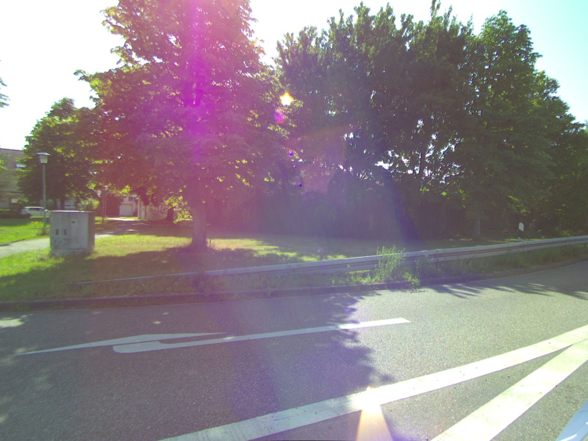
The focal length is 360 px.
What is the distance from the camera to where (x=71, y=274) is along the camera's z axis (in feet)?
26.1

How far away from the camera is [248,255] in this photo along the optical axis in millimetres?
10889

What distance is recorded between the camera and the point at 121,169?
34.3 feet

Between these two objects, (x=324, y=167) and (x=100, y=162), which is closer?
(x=100, y=162)

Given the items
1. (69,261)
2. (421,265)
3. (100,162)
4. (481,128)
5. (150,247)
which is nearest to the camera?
(421,265)

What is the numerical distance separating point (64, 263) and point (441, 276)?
934 centimetres

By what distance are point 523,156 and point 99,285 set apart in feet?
56.6

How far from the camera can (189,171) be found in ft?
31.9

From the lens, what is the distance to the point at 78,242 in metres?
11.1

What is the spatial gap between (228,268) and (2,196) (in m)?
65.2

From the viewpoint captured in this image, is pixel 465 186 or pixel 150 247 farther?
pixel 465 186

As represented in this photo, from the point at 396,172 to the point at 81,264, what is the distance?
13.5 metres

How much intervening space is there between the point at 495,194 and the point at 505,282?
13875 mm

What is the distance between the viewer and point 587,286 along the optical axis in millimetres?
8004

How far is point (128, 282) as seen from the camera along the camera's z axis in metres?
7.08

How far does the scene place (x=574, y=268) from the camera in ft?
35.9

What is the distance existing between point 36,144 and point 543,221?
4549 centimetres

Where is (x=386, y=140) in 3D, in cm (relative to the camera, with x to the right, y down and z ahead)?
(498, -412, 1934)

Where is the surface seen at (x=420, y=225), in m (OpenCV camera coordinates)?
(7.84, 0.32, 22.20)

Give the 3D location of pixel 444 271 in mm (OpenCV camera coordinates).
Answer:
(3786, 1227, 8998)

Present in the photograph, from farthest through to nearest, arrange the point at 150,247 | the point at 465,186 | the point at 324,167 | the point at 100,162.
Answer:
the point at 324,167, the point at 465,186, the point at 150,247, the point at 100,162

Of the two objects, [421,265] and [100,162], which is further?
[100,162]

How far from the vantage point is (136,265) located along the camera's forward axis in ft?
29.8
